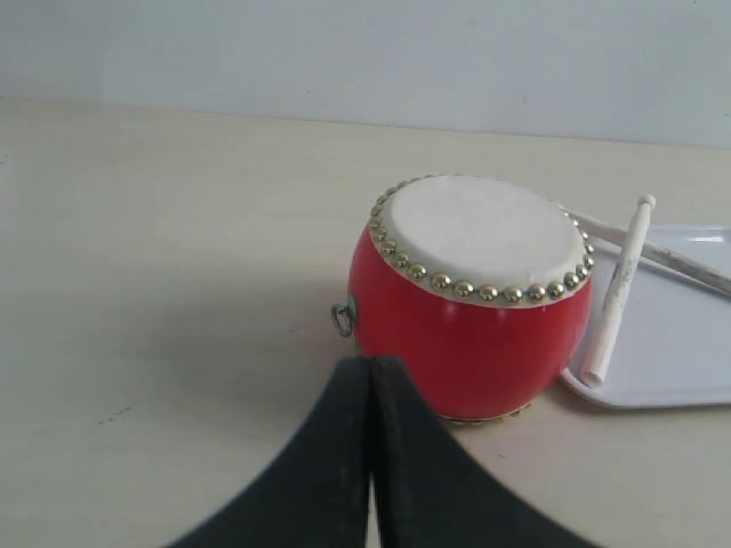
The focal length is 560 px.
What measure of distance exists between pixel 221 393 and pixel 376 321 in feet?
0.346

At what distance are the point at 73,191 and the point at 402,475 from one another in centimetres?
50.4

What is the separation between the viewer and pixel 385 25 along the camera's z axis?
2.002ft

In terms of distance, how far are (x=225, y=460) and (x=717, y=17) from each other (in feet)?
2.175

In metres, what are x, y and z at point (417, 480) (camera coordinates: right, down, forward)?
(0.007, 0.030, 0.073)

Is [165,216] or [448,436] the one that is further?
[165,216]

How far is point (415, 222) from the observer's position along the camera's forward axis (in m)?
0.301

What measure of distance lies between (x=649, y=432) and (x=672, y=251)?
0.185 m

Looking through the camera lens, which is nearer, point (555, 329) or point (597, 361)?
point (555, 329)

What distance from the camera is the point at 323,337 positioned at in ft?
1.236

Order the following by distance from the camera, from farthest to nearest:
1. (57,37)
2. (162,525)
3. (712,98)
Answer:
(712,98)
(57,37)
(162,525)

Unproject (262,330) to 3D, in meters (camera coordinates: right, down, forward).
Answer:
(-0.068, 0.055, 0.377)

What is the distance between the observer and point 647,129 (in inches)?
27.28

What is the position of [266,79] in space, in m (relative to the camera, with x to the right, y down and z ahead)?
(-0.110, -0.193, 0.642)

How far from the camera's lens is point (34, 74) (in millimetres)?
631

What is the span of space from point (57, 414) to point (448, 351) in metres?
0.216

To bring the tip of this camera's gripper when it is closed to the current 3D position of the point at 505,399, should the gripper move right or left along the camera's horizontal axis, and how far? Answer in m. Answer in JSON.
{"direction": "right", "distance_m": 0.074}

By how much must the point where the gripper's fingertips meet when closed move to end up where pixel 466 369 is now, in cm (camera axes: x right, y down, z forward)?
(5.0, 2.9, 16.4)

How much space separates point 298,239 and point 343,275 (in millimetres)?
59

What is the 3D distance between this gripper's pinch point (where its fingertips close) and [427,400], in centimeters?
19.7

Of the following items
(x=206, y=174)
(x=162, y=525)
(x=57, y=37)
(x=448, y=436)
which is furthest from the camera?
(x=57, y=37)

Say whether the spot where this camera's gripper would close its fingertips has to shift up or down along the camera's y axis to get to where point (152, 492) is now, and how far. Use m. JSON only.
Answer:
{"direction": "down", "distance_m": 0.088}

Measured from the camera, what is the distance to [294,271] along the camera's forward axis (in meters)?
0.432

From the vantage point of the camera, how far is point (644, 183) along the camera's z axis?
24.07 inches

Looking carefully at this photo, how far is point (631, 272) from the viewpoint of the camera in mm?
427

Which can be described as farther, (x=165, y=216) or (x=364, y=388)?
(x=165, y=216)

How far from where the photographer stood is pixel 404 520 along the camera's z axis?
0.064m
